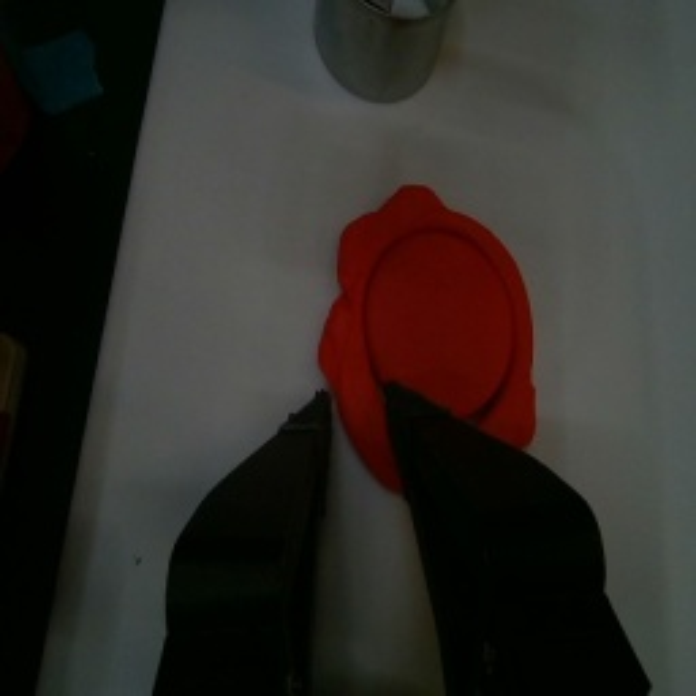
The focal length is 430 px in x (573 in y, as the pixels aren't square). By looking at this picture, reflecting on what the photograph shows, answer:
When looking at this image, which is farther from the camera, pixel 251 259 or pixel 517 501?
pixel 251 259

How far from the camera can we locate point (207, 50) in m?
0.164

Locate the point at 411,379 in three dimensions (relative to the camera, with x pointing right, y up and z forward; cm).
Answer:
(2.1, -0.8, 14.2)

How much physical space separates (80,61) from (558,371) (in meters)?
0.199

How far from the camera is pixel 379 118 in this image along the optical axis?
0.554 feet

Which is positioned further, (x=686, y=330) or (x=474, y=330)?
(x=686, y=330)

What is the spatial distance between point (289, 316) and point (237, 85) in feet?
0.237

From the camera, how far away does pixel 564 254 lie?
0.170 meters

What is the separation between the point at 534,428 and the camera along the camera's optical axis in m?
0.144

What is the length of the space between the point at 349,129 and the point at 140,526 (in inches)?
5.11

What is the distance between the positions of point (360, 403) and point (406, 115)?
92 mm

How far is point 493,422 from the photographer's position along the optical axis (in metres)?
0.143

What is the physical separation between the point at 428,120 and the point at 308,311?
3.07 inches

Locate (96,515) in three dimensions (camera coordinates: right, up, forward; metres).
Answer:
(-0.079, -0.039, 0.132)

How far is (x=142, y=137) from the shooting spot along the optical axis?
155mm

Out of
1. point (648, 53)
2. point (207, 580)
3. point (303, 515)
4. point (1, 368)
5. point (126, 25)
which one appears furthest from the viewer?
point (648, 53)

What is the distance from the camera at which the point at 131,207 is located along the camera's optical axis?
0.150 meters

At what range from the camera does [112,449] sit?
0.446ft

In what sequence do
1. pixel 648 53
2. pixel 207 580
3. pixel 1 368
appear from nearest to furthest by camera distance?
pixel 207 580, pixel 1 368, pixel 648 53

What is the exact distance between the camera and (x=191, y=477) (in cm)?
13.8

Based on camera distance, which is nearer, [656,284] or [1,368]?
[1,368]

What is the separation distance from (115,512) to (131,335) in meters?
0.043

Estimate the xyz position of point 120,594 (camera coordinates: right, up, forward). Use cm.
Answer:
(-6.9, -5.6, 12.9)
